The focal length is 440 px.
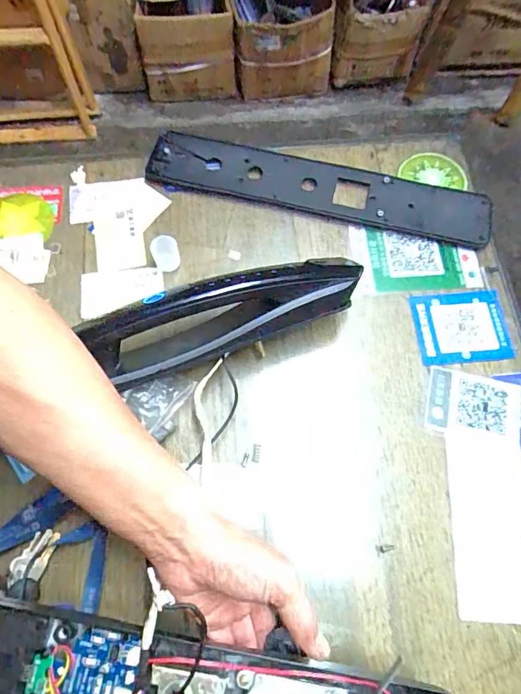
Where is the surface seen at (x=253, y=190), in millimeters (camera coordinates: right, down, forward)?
(-9, -194, 547)

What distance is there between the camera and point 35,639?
0.312 meters

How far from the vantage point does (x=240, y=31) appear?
5.767ft

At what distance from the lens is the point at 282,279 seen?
16.32 inches

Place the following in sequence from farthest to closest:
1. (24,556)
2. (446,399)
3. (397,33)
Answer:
(397,33), (446,399), (24,556)

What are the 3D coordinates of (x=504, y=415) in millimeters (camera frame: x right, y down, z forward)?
(255, 72, 461)

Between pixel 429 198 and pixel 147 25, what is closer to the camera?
pixel 429 198

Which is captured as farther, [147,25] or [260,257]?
[147,25]

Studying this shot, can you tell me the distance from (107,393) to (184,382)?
139 millimetres

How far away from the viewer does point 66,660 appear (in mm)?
316

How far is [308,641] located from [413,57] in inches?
104.34

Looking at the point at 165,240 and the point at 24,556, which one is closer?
the point at 24,556

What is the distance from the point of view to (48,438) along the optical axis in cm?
27.6

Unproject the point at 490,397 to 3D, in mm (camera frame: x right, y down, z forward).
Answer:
(244, 54, 468)

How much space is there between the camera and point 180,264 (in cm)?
49.4

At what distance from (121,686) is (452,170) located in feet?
2.166

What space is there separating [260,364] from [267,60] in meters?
1.838

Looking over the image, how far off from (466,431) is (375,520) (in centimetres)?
13.4

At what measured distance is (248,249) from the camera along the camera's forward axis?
519 millimetres

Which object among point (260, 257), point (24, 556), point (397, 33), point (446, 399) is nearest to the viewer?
point (24, 556)

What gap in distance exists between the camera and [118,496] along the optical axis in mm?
288

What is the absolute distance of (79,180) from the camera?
0.543 meters

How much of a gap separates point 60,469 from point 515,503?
1.361ft
